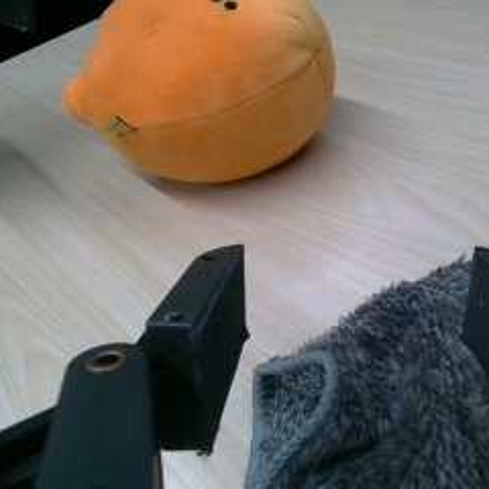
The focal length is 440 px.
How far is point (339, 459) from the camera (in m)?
0.127
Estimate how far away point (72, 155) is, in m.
0.333
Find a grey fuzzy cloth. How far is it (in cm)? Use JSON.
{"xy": [392, 406], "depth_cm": 13.3}
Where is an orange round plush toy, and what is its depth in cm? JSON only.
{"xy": [206, 86], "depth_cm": 21.2}
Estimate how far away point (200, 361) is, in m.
0.072
